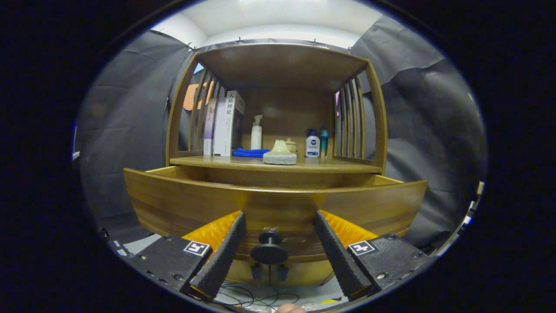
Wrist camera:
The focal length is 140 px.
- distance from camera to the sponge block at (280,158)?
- About 278 mm.
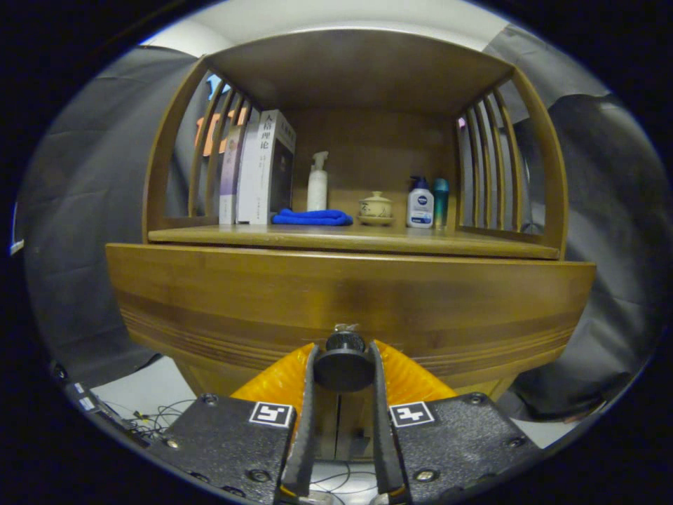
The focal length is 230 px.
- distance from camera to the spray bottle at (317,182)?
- About 479 mm.
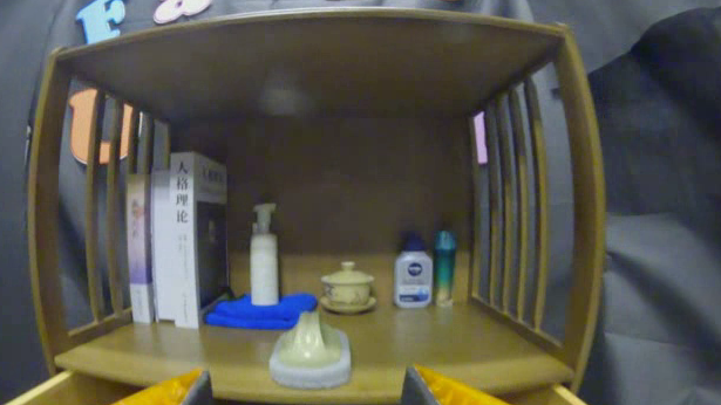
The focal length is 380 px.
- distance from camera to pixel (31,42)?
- About 809 mm.
